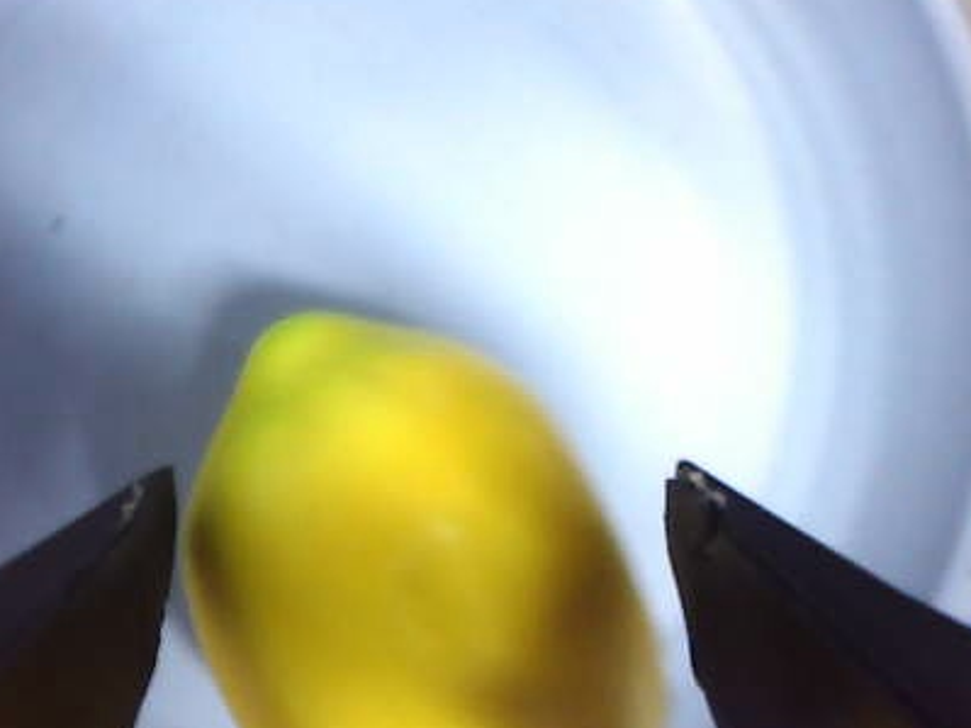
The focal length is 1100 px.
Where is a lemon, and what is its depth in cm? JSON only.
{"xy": [419, 629], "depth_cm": 13.2}
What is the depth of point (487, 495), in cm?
13.9
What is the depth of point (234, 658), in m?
0.142
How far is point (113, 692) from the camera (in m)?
0.110
